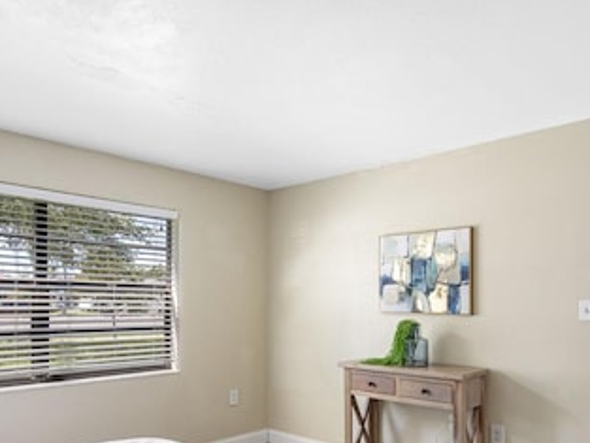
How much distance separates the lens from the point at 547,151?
9.57 ft

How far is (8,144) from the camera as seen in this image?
325cm

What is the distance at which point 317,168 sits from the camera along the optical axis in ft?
12.8

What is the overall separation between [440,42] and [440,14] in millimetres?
203

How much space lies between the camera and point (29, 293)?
10.7ft

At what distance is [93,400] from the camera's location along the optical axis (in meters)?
3.35

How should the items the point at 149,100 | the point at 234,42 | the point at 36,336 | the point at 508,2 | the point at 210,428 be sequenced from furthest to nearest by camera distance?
the point at 210,428 > the point at 36,336 > the point at 149,100 > the point at 234,42 > the point at 508,2

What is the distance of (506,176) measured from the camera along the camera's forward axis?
3087 millimetres

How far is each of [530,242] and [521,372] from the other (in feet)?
2.58

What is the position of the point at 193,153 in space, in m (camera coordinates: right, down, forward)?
(-0.68, -0.44, 3.63)

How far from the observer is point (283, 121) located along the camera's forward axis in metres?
2.97

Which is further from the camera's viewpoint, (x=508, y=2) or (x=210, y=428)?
(x=210, y=428)

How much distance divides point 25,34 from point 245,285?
261cm

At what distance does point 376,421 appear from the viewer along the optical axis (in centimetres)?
352

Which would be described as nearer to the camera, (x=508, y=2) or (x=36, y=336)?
(x=508, y=2)

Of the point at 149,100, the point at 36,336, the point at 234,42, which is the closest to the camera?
the point at 234,42

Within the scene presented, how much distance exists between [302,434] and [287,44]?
10.1 ft

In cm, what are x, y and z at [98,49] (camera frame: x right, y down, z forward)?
(-78, -68, 225)

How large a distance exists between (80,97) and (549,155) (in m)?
2.56

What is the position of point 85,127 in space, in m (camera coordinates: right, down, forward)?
(-1.20, -0.52, 3.17)

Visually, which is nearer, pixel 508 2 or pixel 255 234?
pixel 508 2

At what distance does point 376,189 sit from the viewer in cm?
381

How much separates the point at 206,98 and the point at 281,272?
2.03m
